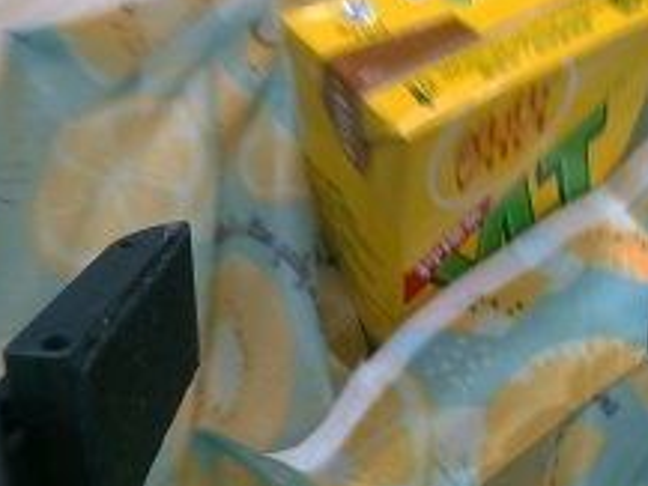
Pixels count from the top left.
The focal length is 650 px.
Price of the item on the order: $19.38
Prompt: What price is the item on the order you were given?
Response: $19.38

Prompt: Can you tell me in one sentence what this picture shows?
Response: It shows a yellow box with green and red lettering sitting in or behind fruit-patterned fabric, with a dark gripper part at the lower left.

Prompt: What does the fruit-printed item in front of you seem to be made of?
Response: Thin, flexible fabric

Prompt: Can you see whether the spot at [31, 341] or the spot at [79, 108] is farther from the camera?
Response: the spot at [79, 108]

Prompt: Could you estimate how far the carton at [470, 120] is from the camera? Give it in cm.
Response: about 10.8 centimeters

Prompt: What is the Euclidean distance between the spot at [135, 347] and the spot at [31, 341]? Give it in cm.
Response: about 1.3 centimeters

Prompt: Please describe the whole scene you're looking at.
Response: A yellow box with a brown patch and large green letters stands at the upper right, partly hidden by a pale-edged fold of material. The material is light blue-green, printed with orange and yellow fruit, and fills most of the view. A black block-like part, probably my gripper, reaches in from the lower left, and the image is somewhat blurry.

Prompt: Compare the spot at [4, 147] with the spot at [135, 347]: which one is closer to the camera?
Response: the spot at [135, 347]

